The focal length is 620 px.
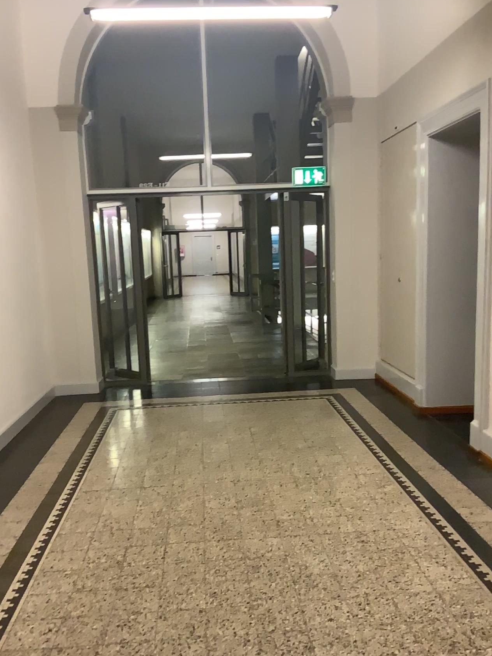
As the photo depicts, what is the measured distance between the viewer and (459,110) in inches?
172

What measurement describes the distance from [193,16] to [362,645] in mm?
3521

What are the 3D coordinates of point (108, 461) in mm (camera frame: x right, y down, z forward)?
(-982, 951, 4414)

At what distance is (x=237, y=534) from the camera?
3277 mm

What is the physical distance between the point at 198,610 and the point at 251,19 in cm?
339

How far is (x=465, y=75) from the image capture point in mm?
4325

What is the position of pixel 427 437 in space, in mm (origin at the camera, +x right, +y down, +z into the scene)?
(1363, 827, 4697)

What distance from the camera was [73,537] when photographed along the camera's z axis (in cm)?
328

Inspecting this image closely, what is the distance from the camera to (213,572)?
9.49 feet

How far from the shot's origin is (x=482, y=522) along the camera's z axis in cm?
331

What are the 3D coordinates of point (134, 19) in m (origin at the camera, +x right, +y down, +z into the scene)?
(-0.69, -1.90, 3.85)

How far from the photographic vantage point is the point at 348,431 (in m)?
4.95

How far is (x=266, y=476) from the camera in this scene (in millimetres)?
4099

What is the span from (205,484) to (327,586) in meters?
1.39

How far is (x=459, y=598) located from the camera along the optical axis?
2.62 m
